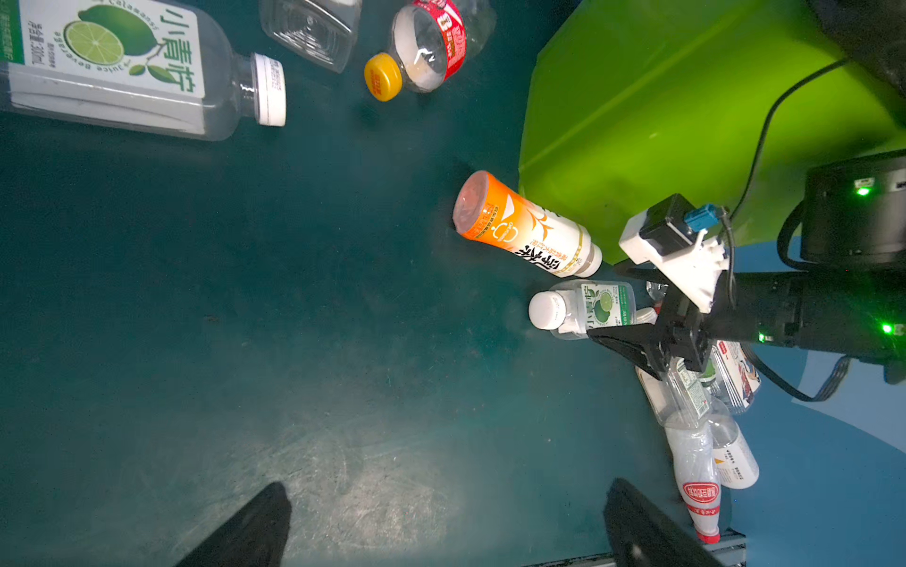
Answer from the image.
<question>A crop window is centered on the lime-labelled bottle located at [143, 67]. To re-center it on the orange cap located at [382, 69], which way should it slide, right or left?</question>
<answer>right</answer>
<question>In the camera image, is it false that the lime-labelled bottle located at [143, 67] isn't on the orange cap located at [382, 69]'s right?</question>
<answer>no</answer>
